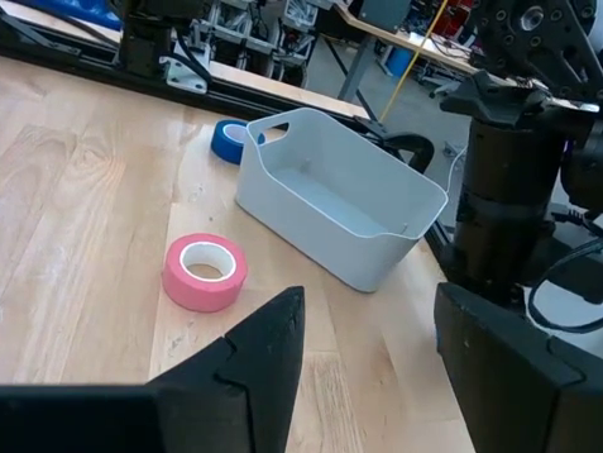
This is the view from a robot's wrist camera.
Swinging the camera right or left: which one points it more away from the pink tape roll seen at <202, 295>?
right
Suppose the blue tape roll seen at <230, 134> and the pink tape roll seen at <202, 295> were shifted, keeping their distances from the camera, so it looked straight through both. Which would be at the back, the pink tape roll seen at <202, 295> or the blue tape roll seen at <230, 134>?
the blue tape roll
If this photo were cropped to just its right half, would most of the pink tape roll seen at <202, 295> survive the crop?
no
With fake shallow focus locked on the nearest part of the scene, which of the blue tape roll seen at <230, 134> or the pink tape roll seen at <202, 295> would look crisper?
the pink tape roll
